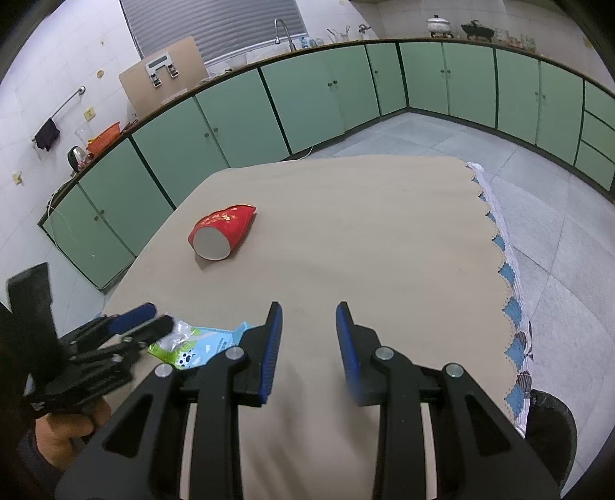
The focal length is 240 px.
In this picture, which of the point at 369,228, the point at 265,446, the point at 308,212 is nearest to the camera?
the point at 265,446

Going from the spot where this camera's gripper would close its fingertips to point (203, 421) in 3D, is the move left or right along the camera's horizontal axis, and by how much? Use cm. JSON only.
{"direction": "left", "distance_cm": 3.0}

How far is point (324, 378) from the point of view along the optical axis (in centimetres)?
15.7

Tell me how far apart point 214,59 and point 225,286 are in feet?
6.418

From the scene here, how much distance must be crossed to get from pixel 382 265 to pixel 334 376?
108mm

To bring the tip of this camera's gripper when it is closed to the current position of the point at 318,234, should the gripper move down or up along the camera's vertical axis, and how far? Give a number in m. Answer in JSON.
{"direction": "up", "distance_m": 0.055}

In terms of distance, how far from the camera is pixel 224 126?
121.7 cm

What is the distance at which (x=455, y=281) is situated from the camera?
17.3cm

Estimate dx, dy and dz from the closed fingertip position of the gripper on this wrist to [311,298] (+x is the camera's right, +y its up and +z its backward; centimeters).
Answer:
(0.2, -0.5, -8.1)

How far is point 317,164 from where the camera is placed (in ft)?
1.244

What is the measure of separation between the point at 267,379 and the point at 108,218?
1598 mm

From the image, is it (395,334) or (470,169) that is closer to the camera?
(395,334)

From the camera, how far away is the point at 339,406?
0.139 meters

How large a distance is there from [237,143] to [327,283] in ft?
4.575

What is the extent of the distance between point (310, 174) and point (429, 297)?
0.264 meters

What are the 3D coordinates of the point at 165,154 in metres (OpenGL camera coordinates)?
(-0.841, 0.571, -1.107)

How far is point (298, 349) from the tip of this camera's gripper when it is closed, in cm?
6.6

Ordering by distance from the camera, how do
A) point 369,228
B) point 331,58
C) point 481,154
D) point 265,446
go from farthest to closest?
1. point 331,58
2. point 481,154
3. point 369,228
4. point 265,446

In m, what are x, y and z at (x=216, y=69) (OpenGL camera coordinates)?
(-0.603, 1.196, -1.115)

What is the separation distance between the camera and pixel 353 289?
7.99 inches

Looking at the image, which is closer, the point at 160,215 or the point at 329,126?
the point at 160,215

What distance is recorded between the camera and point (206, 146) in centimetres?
122.9

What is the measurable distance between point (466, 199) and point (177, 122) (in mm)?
1421

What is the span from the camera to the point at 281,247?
266mm

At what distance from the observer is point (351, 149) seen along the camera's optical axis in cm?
152.2

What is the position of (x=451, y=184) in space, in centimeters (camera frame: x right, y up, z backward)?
(18.3, 8.6, -25.2)

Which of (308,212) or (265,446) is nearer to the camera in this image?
(265,446)
